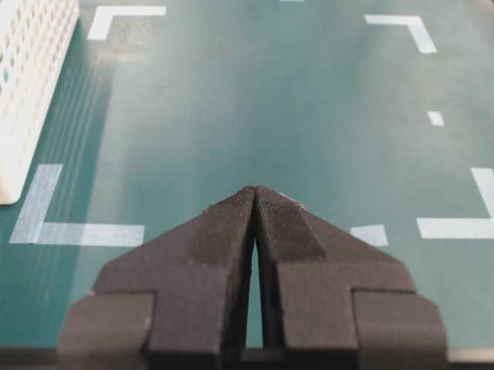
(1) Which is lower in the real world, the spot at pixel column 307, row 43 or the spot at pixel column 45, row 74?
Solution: It's the spot at pixel column 307, row 43.
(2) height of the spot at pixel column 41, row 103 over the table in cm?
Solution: Its height is 1.6 centimeters.
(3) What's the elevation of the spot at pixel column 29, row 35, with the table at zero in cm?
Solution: Its height is 7.0 centimeters.
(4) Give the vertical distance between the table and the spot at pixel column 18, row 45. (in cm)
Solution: It's 7.8 centimeters up.
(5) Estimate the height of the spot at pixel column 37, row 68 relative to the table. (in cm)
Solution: It's 4.1 centimeters up.
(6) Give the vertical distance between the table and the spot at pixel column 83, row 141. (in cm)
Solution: It's 0.0 centimeters up.
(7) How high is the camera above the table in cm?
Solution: The camera is at 27.3 centimeters.
